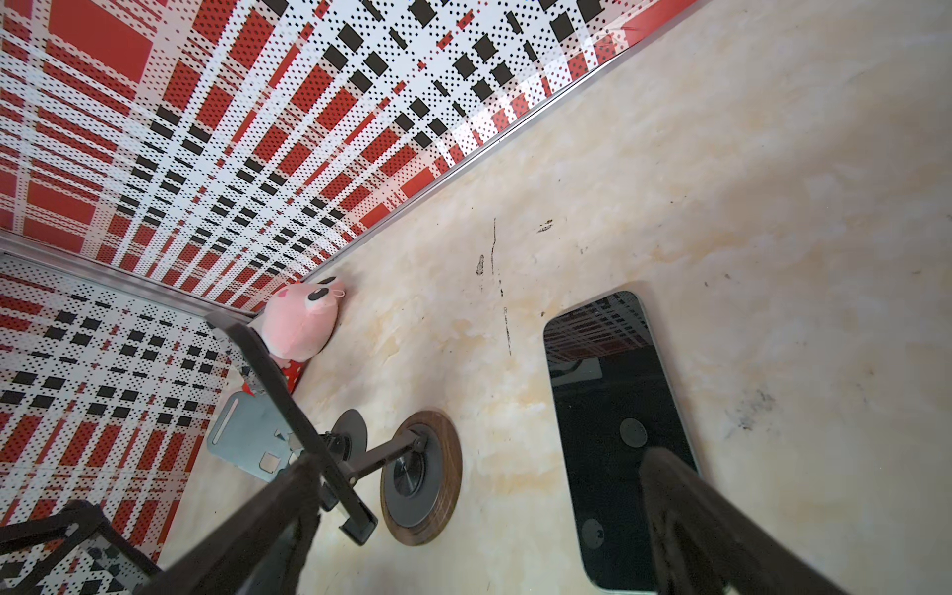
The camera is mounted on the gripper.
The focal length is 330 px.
**In standard pixel coordinates, does the pink plush toy have a smaller x-coordinate than the phone?**
yes

**If the wrist camera rolled 180 degrees about its lens axis, on which side of the phone would the pink plush toy appear, right or left?**
right

**Comparing closeness to the camera, which of these claims is a mistake: the pink plush toy is nearer or the phone is nearer?**
the pink plush toy is nearer

**Using a heat-style depth colormap where near is light and far is dark, would the phone or the pink plush toy be the darker patch? Answer the pink plush toy or the phone.**
the pink plush toy

